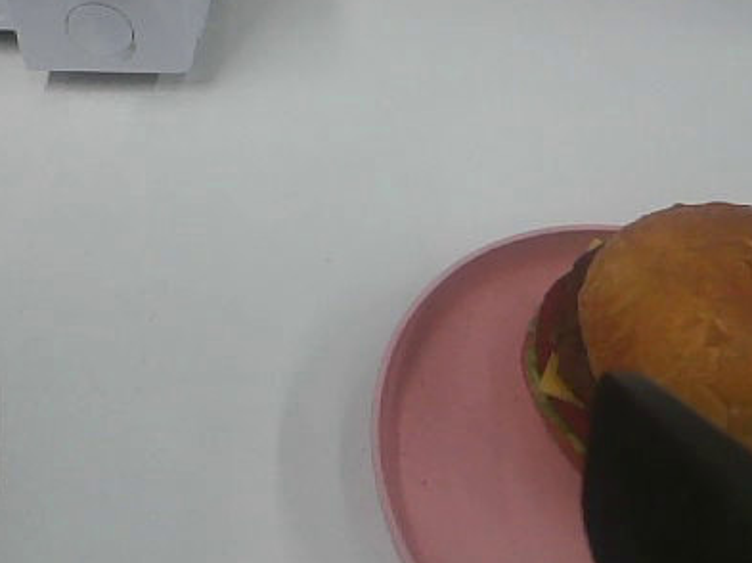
the burger located at (729, 334) depth along approach from the gripper tips	0.155 m
Euclidean distance to the pink plate located at (471, 470) from fingertips	0.258 m
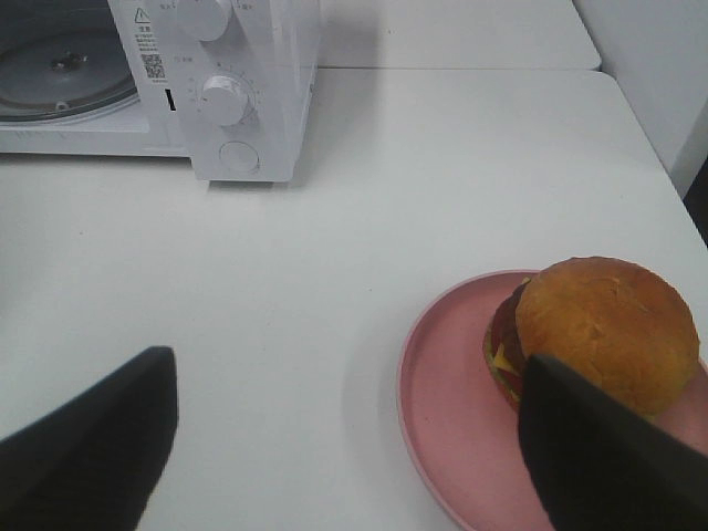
the burger located at (603, 325) depth along approach from the gripper tips	0.158 m
Euclidean distance to the pink plate located at (454, 399) from fingertips	0.262 m
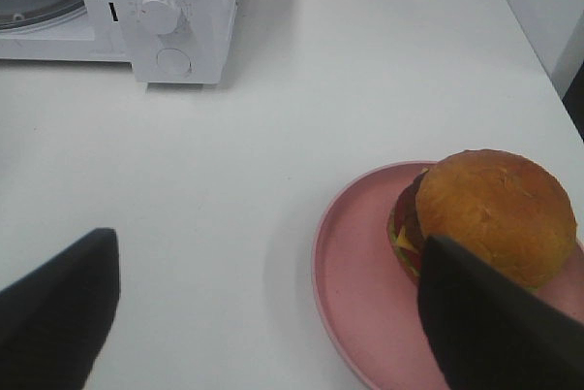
the pink plate located at (356, 259) depth along approach from the gripper tips	0.213 m
Euclidean distance to the burger located at (492, 213) from fingertips	0.220 m
